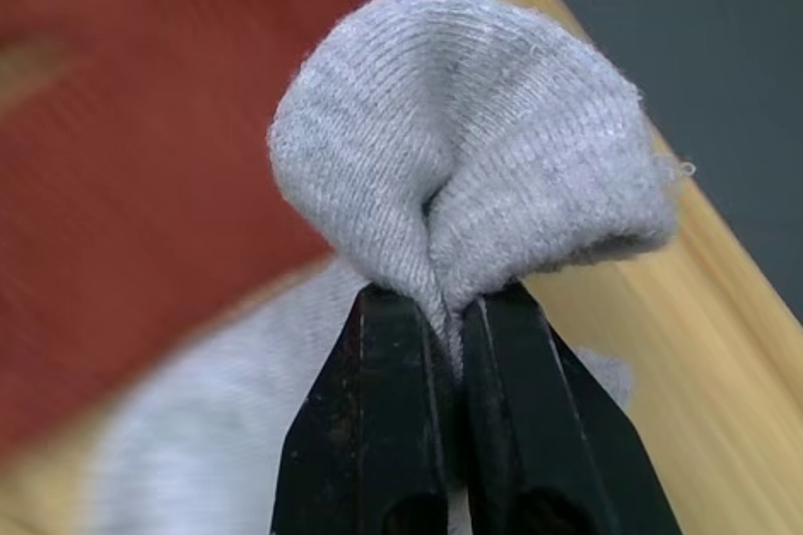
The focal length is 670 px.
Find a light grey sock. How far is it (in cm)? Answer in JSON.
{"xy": [465, 146], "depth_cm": 8.8}
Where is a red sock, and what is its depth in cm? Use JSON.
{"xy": [111, 214], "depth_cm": 15.9}
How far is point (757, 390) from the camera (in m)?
0.170
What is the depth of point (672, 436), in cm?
16.8
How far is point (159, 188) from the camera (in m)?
0.161
